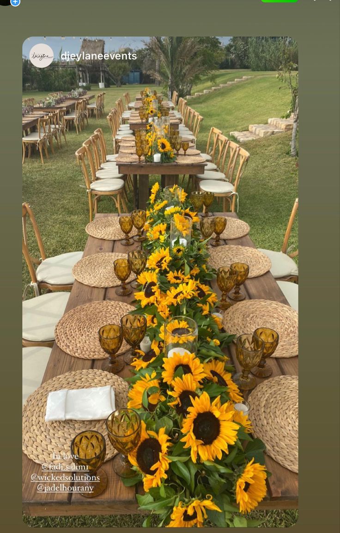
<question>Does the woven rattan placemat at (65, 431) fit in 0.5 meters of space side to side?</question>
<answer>Yes.</answer>
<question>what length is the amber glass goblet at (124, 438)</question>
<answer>0.18 meters or so.</answer>
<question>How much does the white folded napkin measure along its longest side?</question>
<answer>Somewhere around 0.20 meters.</answer>
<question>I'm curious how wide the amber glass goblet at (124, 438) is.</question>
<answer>I'd estimate 0.08 meters.</answer>
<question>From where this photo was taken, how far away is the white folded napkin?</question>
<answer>It's about 1.70 meters away.</answer>
